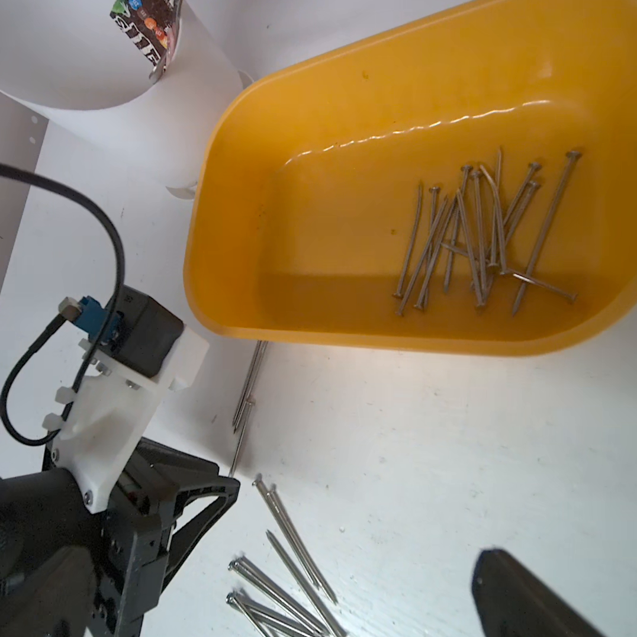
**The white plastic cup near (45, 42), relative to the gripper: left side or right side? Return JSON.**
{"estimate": "left"}

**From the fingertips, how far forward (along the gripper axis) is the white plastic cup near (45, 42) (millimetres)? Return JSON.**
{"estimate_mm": 280}

